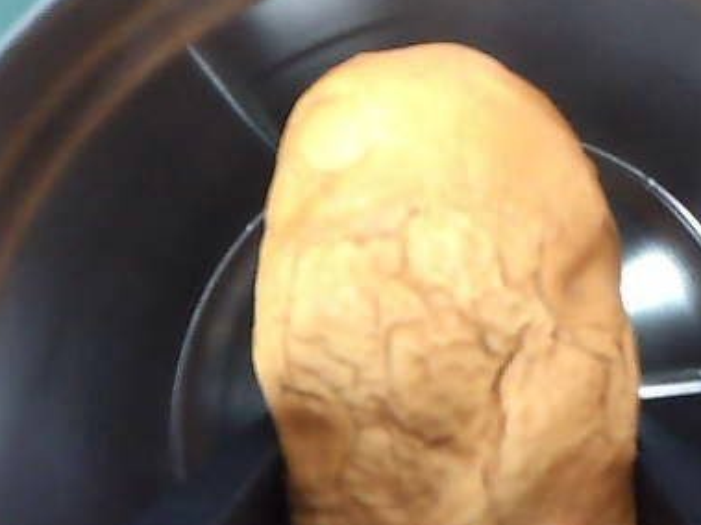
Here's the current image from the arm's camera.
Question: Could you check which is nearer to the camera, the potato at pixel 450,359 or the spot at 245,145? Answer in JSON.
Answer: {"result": "potato at pixel 450,359"}

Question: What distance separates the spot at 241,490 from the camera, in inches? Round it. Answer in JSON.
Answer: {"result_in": 4}

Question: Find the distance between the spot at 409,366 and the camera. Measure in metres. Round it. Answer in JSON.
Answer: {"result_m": 0.09}

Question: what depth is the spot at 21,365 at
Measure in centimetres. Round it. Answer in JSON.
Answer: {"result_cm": 13}

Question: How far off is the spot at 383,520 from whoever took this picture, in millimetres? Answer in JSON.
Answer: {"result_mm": 93}

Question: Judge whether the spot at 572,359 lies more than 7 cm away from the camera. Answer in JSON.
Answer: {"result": true}

